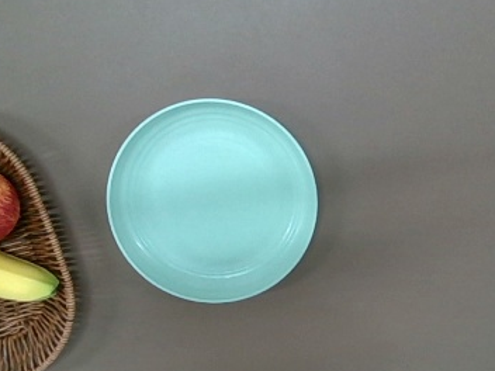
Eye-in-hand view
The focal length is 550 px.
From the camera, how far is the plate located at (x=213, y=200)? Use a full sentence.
The distance between the lens and the plate located at (x=213, y=200) is 53.2 cm.
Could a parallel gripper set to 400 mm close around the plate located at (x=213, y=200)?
Yes
